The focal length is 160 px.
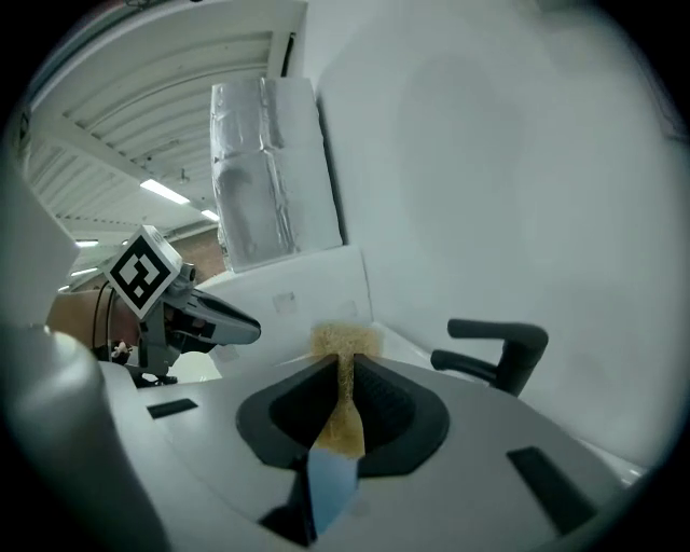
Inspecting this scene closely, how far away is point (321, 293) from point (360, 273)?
134 millimetres

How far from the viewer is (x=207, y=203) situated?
10.518ft

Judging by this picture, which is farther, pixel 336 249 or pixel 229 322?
pixel 336 249

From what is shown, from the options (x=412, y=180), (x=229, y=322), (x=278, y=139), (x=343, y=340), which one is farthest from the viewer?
(x=278, y=139)

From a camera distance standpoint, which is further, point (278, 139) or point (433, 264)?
point (278, 139)

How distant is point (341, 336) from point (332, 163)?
574 mm

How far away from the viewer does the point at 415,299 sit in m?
0.333

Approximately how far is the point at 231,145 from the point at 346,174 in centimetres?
36.4

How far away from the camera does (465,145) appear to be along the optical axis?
0.160m

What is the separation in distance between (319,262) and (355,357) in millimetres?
361

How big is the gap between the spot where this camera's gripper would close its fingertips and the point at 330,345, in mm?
10

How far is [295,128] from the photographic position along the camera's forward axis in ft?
1.357

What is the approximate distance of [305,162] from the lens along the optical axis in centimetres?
45.1

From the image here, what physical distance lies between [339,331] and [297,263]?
33.0cm

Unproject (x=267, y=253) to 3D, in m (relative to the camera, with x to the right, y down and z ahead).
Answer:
(-0.229, -0.063, 0.452)

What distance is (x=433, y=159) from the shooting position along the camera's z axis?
0.211 metres

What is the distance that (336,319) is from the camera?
0.479 meters

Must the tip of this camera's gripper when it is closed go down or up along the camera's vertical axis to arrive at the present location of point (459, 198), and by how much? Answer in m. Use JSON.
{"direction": "up", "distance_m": 0.166}

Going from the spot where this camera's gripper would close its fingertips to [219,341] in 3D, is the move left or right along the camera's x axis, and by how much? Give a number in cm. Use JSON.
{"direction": "left", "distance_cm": 14.3}

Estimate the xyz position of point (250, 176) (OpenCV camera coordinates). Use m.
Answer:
(-0.275, -0.287, 0.391)

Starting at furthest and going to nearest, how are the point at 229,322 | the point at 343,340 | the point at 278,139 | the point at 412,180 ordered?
the point at 278,139 > the point at 412,180 > the point at 229,322 > the point at 343,340

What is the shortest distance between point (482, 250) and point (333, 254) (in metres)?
0.351

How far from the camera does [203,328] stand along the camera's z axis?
0.145 meters

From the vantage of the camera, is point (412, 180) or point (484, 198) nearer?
point (484, 198)

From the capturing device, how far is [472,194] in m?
0.180

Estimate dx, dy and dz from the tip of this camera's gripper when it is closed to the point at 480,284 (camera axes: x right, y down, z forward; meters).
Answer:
(0.206, -0.040, 0.094)

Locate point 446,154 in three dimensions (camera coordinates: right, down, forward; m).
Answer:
(0.154, -0.183, 0.190)
